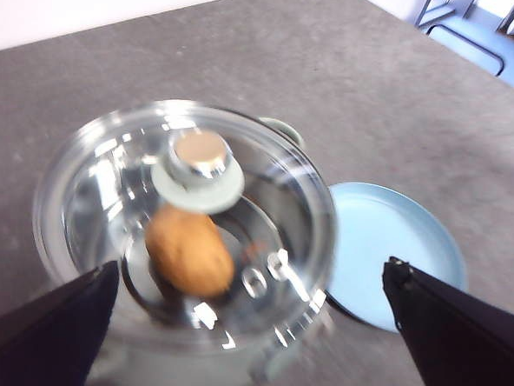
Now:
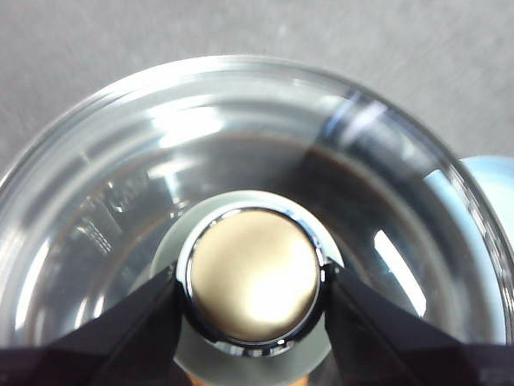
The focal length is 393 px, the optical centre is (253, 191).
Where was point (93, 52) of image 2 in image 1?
[105, 92]
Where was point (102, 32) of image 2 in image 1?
[114, 81]
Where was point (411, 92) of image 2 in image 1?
[326, 143]
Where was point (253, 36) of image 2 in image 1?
[221, 96]
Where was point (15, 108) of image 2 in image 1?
[43, 119]
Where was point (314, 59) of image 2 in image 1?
[262, 115]
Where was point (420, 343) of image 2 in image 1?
on the gripper
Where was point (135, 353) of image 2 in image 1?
on the gripper
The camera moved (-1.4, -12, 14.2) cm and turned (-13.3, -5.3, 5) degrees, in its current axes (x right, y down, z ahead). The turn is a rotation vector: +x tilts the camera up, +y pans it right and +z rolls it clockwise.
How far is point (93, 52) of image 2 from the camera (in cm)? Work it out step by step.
Same point in image 1: (105, 92)
Lens distortion: small
With the camera's turn undone = (105, 92) rotated by (13.3, 5.3, -5) degrees = (122, 5)
Parallax in y = 5 − 52 = -47 px
Pixels from centre = 5 − 191 = -186 px
Depth = (focal length × move down − pixels from centre × move ahead) ÷ parallax = (393 × (-12) − (-186) × 14.2) ÷ (-47) = (-4716 − (-2641.2)) ÷ (-47) = -2074.8 ÷ (-47) = 44.1 cm
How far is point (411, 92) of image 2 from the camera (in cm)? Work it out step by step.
Same point in image 1: (326, 143)
Lens distortion: small
With the camera's turn undone = (326, 143) rotated by (13.3, 5.3, -5) degrees = (361, 35)
Parallax in y = 35 − 92 = -57 px
Pixels from centre = 35 − 191 = -156 px
Depth = (focal length × move down − pixels from centre × move ahead) ÷ parallax = (393 × (-12) − (-156) × 14.2) ÷ (-57) = (-4716 − (-2215.2)) ÷ (-57) = -2500.8 ÷ (-57) = 43.9 cm
